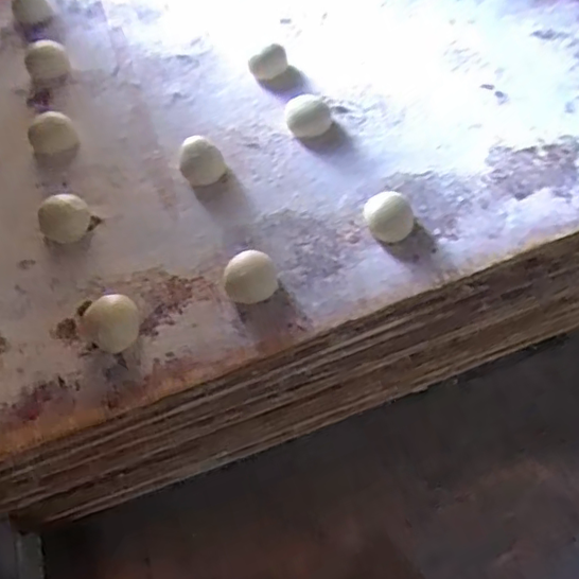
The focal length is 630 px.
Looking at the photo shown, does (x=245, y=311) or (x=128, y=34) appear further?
(x=128, y=34)

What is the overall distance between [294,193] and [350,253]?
64 mm

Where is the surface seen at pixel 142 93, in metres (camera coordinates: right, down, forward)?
(-0.118, -0.158, 0.510)

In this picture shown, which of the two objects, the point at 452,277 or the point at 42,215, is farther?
the point at 42,215

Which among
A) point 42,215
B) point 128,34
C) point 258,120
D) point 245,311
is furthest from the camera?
point 128,34

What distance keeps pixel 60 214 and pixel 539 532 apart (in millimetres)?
388

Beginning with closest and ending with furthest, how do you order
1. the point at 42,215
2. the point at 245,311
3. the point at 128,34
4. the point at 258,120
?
the point at 245,311, the point at 42,215, the point at 258,120, the point at 128,34

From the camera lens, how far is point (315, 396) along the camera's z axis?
447mm

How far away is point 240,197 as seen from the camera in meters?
0.440

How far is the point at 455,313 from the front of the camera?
16.65 inches

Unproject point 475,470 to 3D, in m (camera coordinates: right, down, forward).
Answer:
(0.133, 0.129, 0.449)

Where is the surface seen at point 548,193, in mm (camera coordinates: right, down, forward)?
(178, -66, 423)

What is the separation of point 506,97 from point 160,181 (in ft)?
0.889

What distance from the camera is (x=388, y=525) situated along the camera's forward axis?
441 millimetres

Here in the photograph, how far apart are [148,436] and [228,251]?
128 millimetres

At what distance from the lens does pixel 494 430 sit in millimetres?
457

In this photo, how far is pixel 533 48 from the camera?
509 millimetres

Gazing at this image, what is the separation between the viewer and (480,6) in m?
0.545

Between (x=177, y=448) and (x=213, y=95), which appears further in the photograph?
(x=213, y=95)

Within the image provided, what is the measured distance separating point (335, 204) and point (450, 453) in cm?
19.7

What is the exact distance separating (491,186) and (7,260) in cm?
33.3

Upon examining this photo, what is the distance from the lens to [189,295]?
40.5 cm

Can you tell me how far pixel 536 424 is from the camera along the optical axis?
45.9 cm
